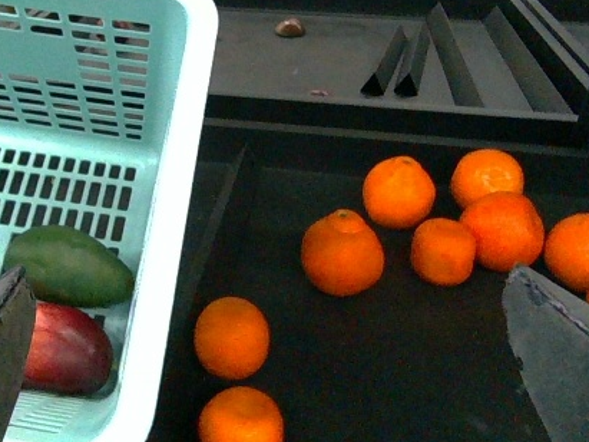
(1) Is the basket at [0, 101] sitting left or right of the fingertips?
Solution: left
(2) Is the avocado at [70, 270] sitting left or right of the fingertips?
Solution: left
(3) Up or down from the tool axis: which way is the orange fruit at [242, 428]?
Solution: down
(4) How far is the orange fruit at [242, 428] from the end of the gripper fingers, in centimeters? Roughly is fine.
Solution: about 42 cm
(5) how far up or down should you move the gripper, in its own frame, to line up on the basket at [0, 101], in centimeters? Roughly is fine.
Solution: down by 13 cm
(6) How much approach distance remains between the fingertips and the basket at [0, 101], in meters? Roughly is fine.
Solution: about 0.34 m
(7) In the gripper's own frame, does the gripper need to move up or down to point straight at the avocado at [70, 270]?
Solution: down
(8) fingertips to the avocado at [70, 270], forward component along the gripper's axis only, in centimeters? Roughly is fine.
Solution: about 24 cm
